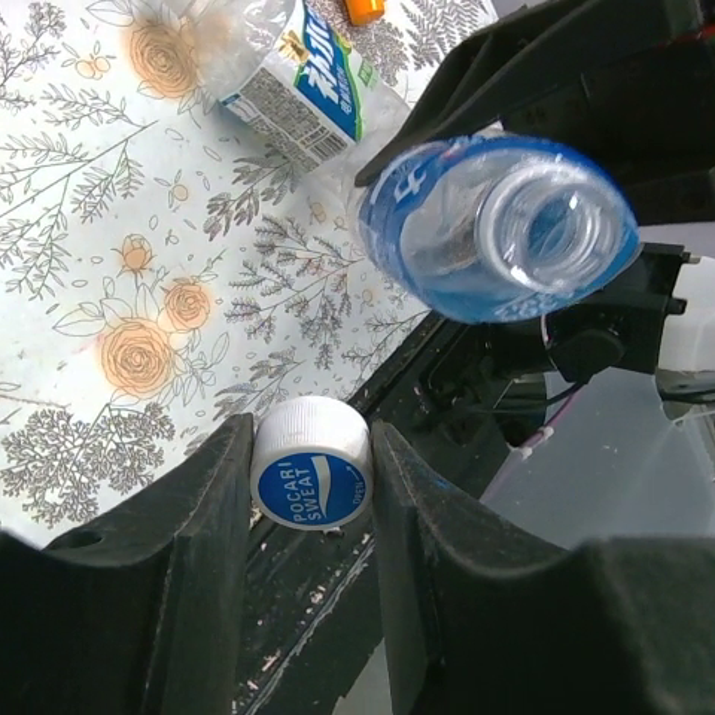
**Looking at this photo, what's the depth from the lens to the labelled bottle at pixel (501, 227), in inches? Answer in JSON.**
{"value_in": 5.7}

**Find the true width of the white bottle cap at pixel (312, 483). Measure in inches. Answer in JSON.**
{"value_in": 1.0}

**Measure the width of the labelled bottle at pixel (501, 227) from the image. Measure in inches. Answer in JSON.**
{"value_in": 2.4}

